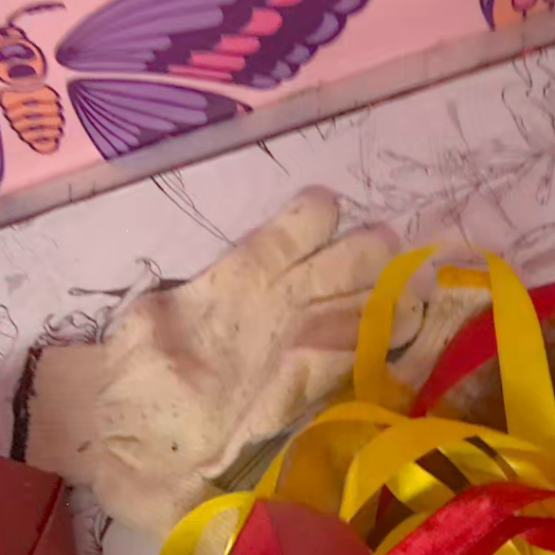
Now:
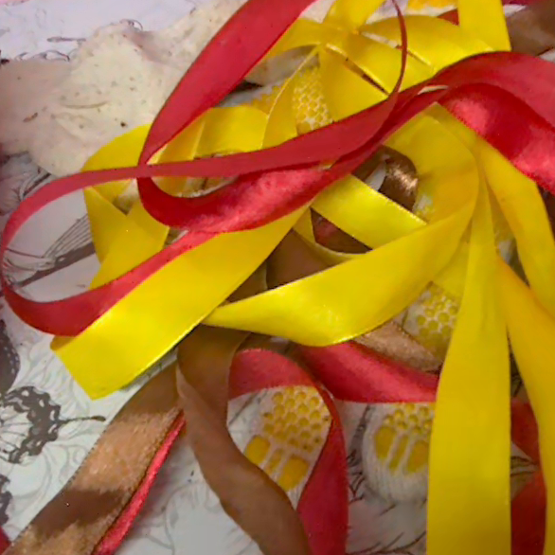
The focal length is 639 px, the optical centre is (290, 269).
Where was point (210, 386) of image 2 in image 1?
out of view
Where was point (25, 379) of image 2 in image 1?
out of view
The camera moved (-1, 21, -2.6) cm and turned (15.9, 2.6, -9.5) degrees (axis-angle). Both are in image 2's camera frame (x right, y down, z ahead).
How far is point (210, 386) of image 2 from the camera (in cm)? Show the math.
In image 1: out of view, so can't triangulate
Depth ~ 17.4 cm
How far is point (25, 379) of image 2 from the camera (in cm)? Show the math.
In image 1: out of view, so can't triangulate
Depth ~ 22.2 cm
